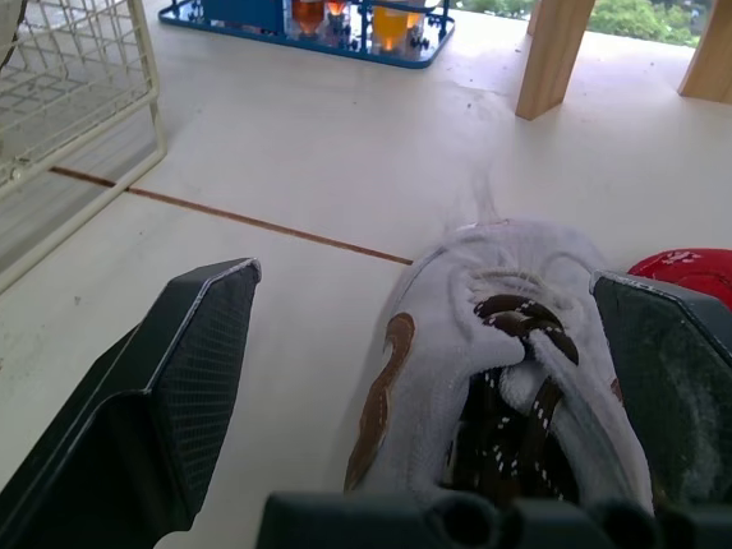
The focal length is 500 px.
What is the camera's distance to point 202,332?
0.246 ft

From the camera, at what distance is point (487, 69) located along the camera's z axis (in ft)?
1.357

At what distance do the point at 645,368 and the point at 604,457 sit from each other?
0.025 metres

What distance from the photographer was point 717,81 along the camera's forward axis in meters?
0.385

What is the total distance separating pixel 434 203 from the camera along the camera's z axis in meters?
0.254

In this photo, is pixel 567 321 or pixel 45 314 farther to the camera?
pixel 45 314

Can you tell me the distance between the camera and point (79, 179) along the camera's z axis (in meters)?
0.250

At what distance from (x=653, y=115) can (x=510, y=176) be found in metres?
0.174

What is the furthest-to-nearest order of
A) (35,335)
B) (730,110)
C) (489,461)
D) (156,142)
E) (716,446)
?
(730,110) > (156,142) > (35,335) > (489,461) > (716,446)

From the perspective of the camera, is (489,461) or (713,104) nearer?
(489,461)

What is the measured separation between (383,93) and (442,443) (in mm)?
313

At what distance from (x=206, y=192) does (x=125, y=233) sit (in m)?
0.044

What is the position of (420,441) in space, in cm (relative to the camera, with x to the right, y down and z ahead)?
(1.1, 3.4, 10.3)

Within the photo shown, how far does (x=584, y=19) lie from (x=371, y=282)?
0.764 feet

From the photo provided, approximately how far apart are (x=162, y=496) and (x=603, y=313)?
82 mm

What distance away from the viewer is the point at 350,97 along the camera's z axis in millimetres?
362

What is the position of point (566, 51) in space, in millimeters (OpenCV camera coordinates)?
(131, -145, 319)

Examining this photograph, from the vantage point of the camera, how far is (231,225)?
23.1cm

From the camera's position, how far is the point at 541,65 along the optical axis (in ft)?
1.031

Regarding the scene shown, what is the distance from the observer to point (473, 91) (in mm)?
378

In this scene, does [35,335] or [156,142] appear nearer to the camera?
[35,335]

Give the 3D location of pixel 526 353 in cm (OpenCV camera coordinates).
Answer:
(3.5, 1.7, 10.9)

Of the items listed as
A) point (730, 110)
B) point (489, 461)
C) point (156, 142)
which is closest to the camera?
point (489, 461)
